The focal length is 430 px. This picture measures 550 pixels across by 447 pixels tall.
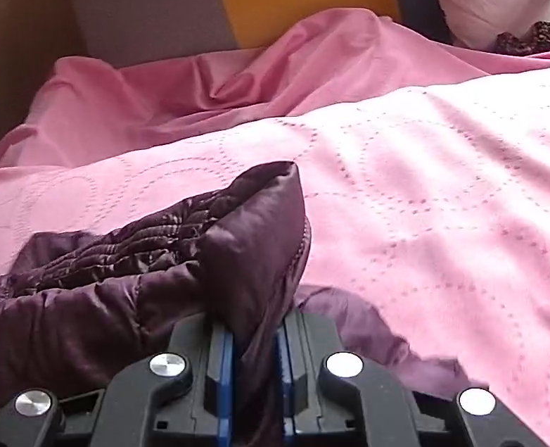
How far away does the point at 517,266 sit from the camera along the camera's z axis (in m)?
0.24

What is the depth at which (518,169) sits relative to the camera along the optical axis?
285mm

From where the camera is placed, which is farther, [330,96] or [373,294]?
[330,96]

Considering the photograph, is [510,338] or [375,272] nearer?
[510,338]

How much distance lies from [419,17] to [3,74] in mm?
1389

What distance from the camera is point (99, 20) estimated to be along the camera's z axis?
35.47 inches

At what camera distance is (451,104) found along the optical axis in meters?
0.35

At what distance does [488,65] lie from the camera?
652 millimetres

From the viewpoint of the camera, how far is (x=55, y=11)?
1.12 m

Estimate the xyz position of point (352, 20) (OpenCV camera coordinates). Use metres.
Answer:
(0.159, -0.400, 0.782)

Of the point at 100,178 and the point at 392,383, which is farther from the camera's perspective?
the point at 100,178

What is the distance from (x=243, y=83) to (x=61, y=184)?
0.48m

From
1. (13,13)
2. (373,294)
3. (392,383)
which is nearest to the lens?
(392,383)

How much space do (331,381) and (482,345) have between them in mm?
188

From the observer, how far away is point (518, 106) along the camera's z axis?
32.5cm

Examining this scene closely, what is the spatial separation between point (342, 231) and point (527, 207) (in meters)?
0.14

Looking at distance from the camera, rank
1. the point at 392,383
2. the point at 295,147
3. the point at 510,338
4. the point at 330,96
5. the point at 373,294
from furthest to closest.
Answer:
1. the point at 330,96
2. the point at 295,147
3. the point at 373,294
4. the point at 510,338
5. the point at 392,383

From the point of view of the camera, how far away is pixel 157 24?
89.5 cm

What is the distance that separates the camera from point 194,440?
0.222 feet

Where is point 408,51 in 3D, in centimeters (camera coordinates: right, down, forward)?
(25.1, -31.1, 72.5)

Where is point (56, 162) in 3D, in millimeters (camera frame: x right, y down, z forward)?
(-399, -105, 713)

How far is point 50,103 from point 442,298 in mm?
855

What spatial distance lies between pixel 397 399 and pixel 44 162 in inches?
30.17
